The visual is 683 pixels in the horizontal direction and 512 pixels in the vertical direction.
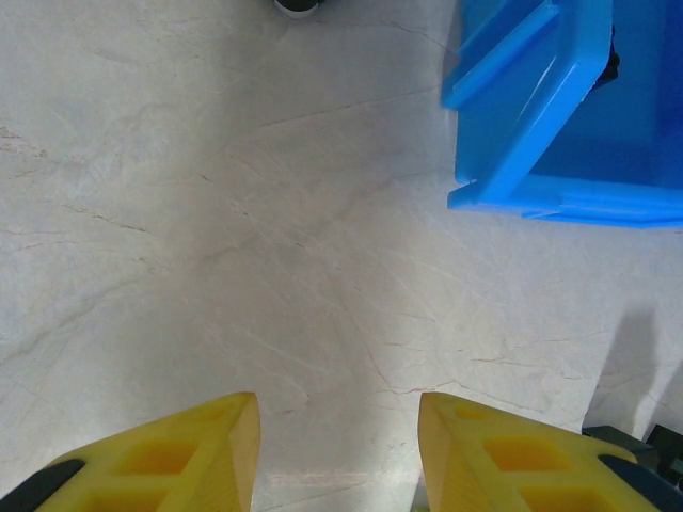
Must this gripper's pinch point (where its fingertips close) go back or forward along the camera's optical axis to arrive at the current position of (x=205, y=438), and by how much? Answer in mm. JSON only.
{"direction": "back", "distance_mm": 23}

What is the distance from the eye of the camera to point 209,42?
0.703 ft

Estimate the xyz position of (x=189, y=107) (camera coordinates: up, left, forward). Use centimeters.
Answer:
(7.7, 7.4, 21.3)

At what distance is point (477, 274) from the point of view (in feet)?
0.777

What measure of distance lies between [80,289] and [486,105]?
0.706 ft

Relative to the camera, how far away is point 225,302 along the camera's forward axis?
0.706 feet

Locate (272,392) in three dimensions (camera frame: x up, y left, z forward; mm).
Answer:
(-70, 33, 219)

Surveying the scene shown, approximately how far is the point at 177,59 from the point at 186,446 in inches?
7.96

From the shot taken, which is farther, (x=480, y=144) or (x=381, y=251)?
(x=381, y=251)

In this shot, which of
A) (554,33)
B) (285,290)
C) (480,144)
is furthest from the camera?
(285,290)

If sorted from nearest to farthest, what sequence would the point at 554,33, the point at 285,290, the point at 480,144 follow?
1. the point at 554,33
2. the point at 480,144
3. the point at 285,290

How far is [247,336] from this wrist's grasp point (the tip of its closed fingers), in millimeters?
133

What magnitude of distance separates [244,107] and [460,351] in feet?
0.580

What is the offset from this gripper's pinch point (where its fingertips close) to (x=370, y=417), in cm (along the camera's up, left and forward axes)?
(-5.2, -1.8, 13.4)

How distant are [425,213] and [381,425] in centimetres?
11.8

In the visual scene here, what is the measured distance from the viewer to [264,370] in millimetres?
218

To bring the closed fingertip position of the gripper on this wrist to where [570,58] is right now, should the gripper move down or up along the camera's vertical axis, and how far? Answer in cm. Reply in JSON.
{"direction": "up", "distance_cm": 9.6}

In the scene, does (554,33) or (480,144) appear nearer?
(554,33)

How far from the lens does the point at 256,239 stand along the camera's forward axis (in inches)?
8.58

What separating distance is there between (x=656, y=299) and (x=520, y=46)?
0.194 m

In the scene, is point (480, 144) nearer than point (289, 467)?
Yes

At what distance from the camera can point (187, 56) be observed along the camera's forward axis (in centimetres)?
21.2

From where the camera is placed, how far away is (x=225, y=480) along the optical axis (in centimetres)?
6.8

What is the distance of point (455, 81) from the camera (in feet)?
0.686

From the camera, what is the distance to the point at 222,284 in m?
0.215

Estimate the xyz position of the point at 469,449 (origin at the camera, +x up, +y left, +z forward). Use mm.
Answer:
(-30, -21, 65)

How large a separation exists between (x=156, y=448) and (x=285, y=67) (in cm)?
20.0
